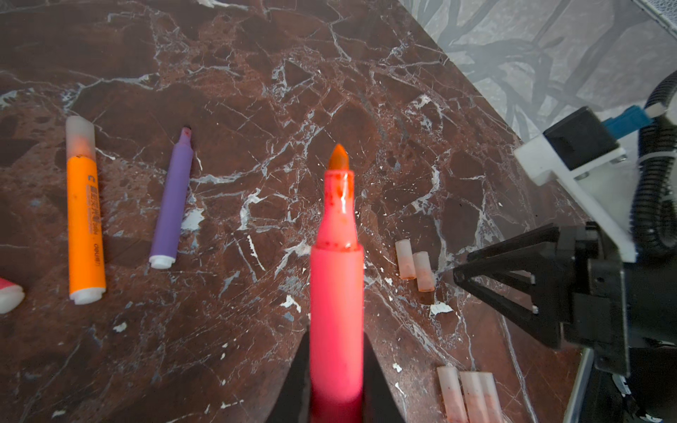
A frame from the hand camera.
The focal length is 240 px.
Prompt: Give an estimate of the overall length of the orange pen near (x=85, y=243). Report lengths in millimeters. No need to be exact. Number only.
Response: 134

Prompt: I'm wondering how far the frosted pen cap near (x=81, y=146) is from the orange pen near (x=85, y=243). Report lengths in millimeters. No need to be exact. Number only.
Response: 75

